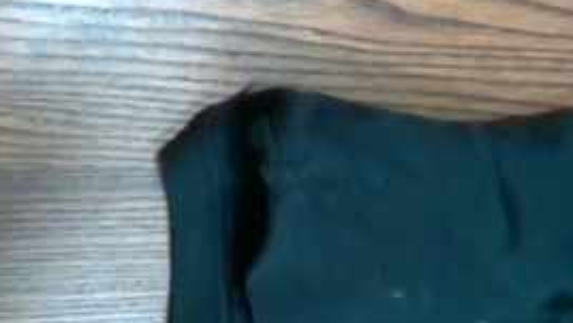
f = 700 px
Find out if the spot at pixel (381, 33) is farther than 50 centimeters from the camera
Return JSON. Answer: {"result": false}
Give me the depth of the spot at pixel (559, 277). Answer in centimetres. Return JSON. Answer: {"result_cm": 34.1}
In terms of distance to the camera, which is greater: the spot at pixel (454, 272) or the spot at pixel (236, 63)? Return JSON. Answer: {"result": "spot at pixel (454, 272)"}
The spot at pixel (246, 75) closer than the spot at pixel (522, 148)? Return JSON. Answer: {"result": true}
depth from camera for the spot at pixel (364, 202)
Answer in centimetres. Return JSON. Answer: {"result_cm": 28.4}
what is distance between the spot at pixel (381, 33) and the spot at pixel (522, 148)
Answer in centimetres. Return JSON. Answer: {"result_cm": 7.8}
